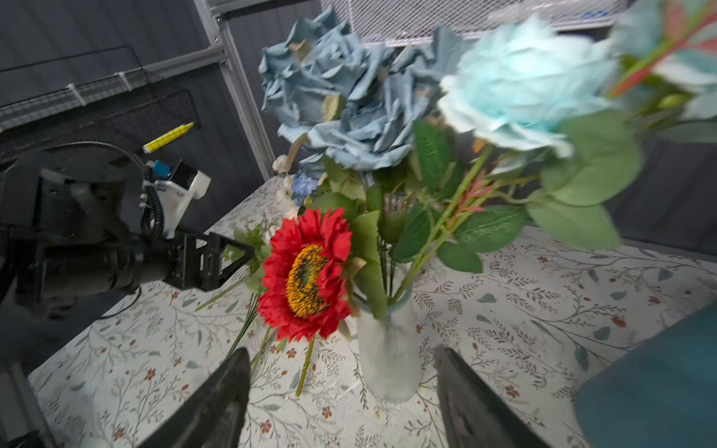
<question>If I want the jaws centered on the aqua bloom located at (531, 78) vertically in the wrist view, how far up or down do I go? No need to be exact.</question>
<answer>up 0.09 m</answer>
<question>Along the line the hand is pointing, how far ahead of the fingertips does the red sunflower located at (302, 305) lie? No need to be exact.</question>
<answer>0.07 m</answer>
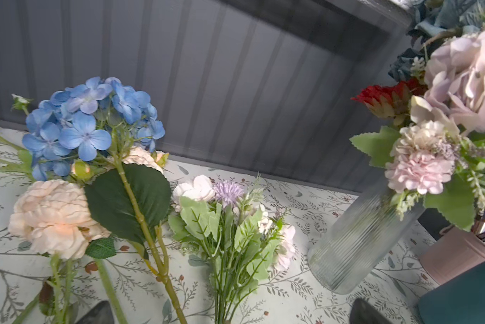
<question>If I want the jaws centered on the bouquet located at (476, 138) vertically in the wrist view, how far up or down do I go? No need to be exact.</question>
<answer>up 0.03 m</answer>
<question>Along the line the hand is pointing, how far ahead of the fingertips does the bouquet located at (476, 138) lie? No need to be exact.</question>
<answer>0.11 m</answer>
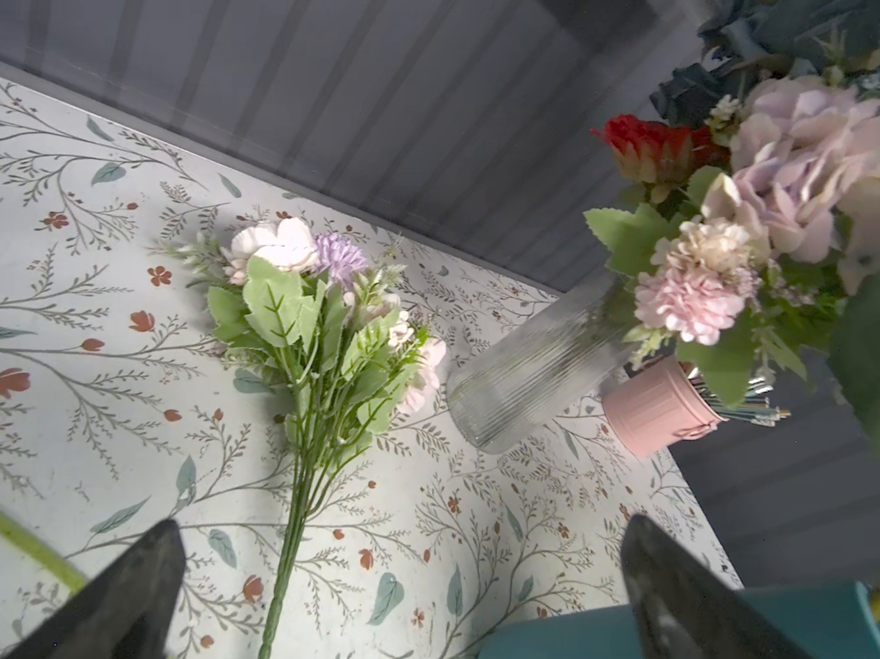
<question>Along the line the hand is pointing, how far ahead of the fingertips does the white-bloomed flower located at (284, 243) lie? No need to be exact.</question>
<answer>0.20 m</answer>
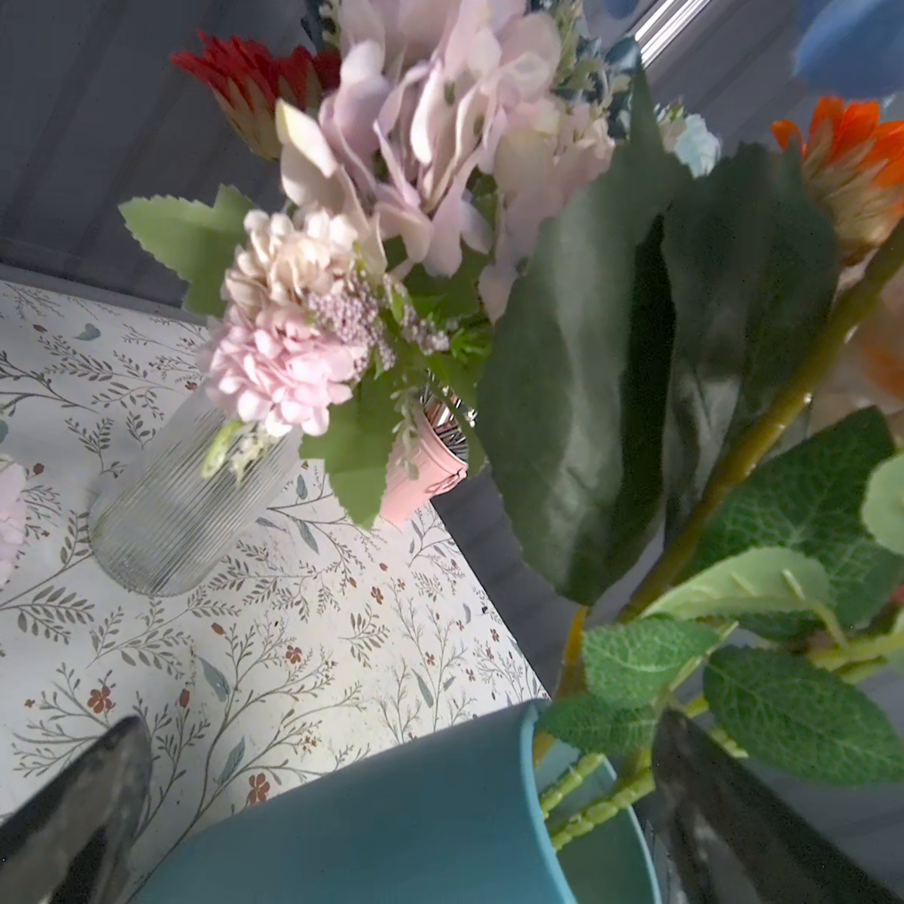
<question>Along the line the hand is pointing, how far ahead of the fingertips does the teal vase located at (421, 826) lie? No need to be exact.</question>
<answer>0.03 m</answer>
